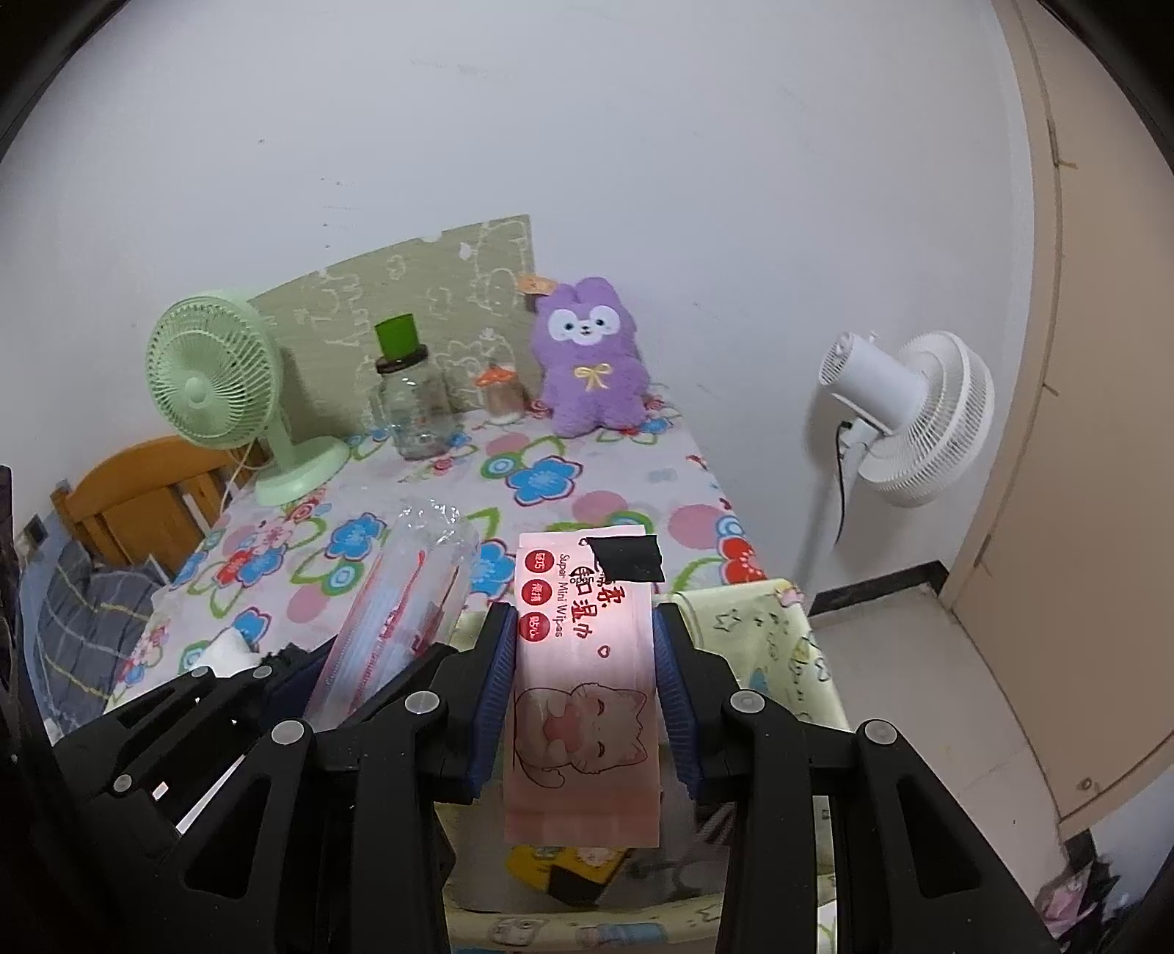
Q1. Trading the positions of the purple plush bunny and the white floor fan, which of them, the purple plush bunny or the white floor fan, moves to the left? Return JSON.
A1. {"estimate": "the white floor fan"}

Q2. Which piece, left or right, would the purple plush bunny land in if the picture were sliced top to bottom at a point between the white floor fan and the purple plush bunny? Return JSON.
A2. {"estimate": "left"}

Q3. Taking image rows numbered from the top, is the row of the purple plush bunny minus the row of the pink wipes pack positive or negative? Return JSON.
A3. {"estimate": "negative"}

